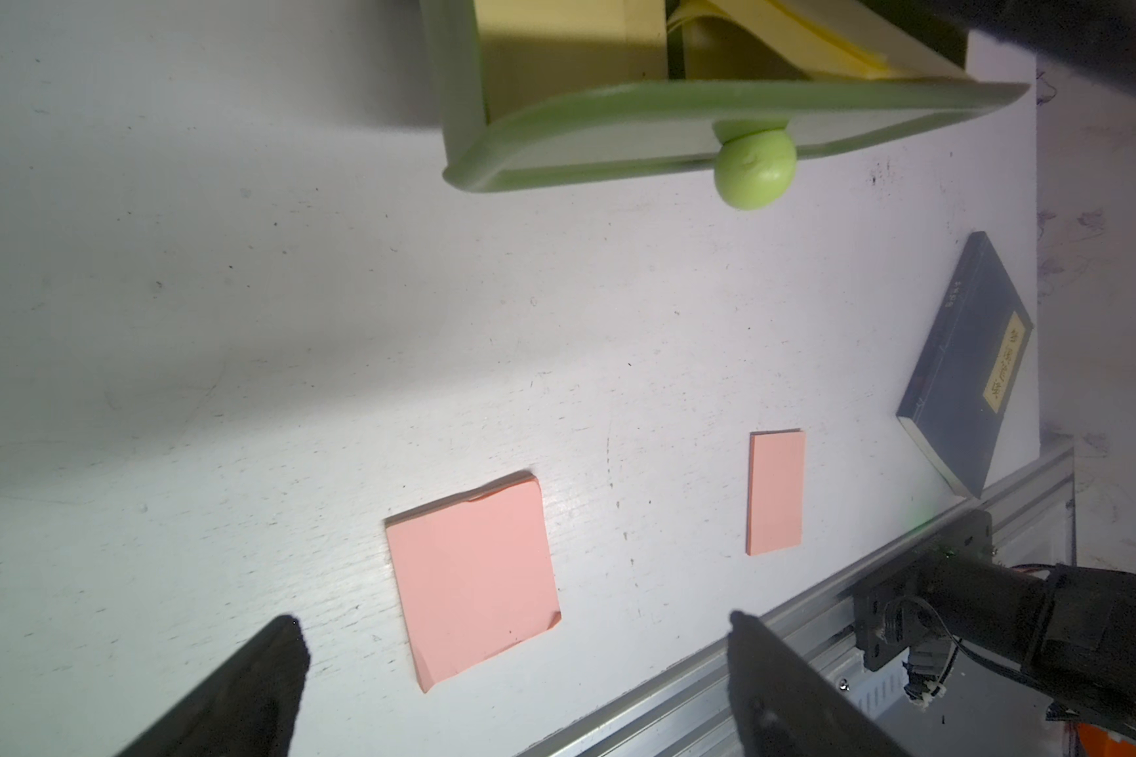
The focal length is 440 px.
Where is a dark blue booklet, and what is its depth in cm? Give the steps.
Pixel: (951, 411)
Opposite edges: (935, 466), (999, 259)
Apparent span = √((999 - 935)² + (466 - 259)²) = 217 px
Physical span ≈ 19.5 cm
Distance from the camera = focal length × physical span / apparent span = 440 × 19.5 / 217 = 39.5 cm
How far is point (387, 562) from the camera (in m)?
0.203
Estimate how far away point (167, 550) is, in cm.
16.9
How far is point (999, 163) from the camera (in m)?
0.415
